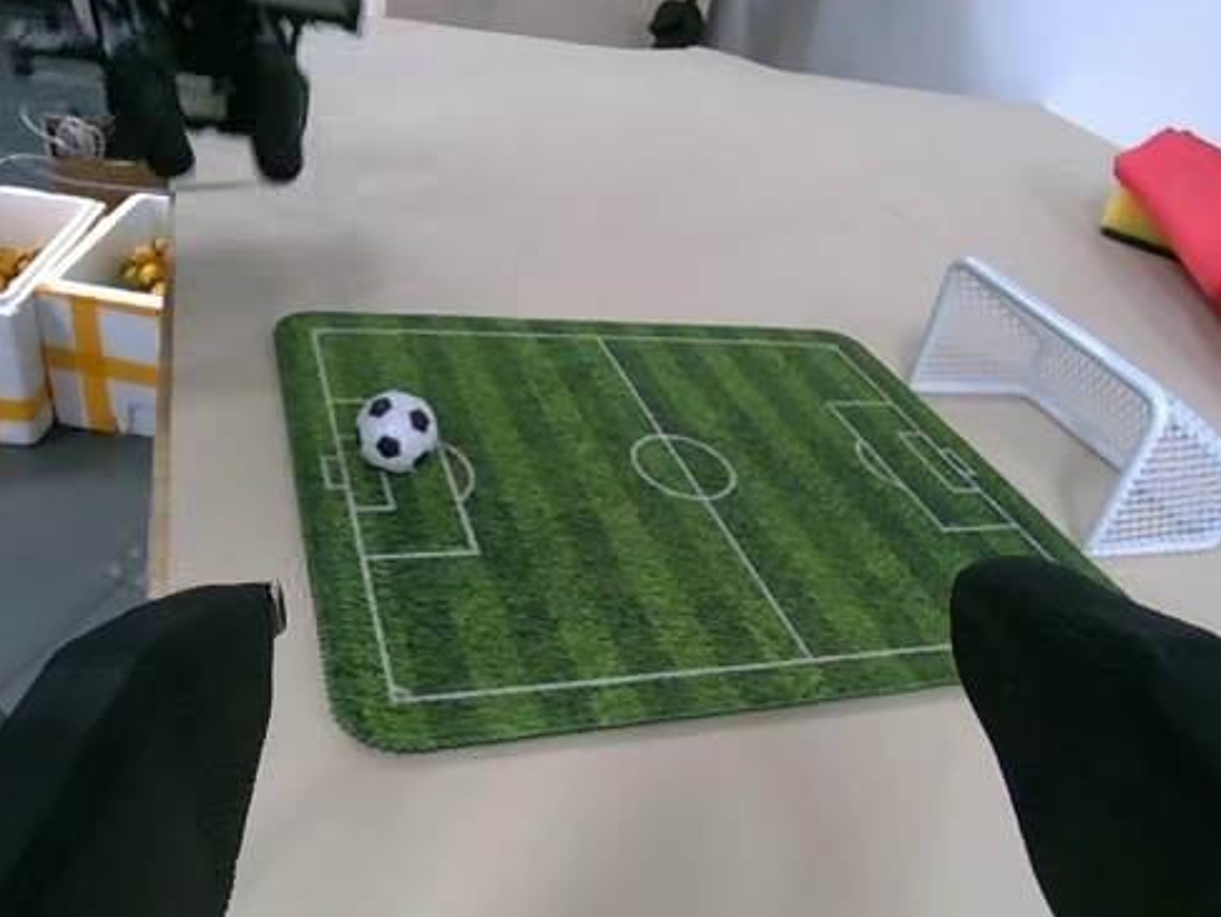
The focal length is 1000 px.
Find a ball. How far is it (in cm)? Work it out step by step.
Pixel: (400, 433)
Opposite edges: (398, 393), (398, 473)
Span in pixels = 473 - 393 = 80 px
Physical span: about 2.3 cm
Distance = focal length * physical span / span in pixels = 1000 * 2.3 / 80 = 28.8 cm
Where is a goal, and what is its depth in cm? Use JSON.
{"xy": [996, 342], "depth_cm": 39.2}
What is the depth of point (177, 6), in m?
0.298
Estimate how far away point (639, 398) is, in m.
0.341
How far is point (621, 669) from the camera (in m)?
0.232
